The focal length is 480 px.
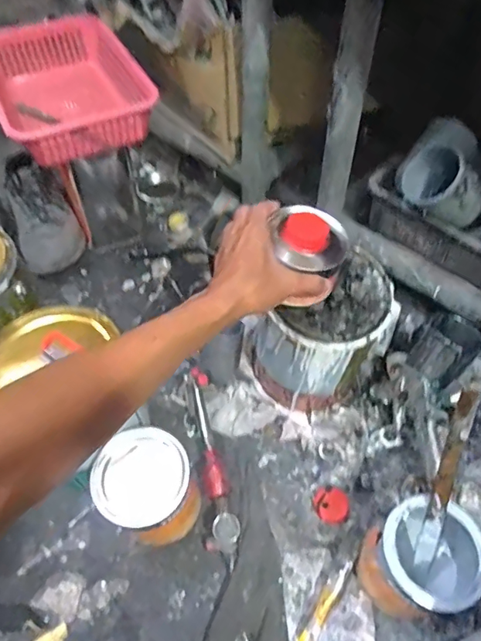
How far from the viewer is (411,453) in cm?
70.0

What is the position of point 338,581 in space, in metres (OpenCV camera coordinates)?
(0.117, 0.311, 0.572)

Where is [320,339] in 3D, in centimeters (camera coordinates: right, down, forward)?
(9.5, 2.2, 57.0)

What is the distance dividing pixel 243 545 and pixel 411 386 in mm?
313

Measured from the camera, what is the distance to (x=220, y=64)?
2.479 ft

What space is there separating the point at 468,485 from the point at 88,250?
29.52 inches

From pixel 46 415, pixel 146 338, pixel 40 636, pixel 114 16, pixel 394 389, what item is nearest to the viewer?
pixel 46 415

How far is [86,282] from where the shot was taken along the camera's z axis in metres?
0.903

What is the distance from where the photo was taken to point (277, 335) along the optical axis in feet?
2.004

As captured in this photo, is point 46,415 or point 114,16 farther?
point 114,16

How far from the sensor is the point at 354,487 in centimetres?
67.8

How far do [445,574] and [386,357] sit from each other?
0.325 meters

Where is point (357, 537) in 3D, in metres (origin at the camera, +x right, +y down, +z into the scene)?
(0.147, 0.273, 0.602)

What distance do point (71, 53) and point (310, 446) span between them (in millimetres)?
805

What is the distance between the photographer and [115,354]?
1.174 feet

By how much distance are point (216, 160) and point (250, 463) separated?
547 mm

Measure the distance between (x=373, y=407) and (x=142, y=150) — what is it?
0.779 meters

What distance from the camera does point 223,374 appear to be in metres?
0.738

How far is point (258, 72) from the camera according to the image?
0.719 meters

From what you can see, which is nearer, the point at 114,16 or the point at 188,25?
the point at 188,25

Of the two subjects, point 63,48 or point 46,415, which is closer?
point 46,415

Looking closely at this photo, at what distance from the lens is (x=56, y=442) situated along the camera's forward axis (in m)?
0.316

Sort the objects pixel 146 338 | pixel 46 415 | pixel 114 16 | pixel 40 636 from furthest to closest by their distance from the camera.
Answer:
1. pixel 114 16
2. pixel 40 636
3. pixel 146 338
4. pixel 46 415
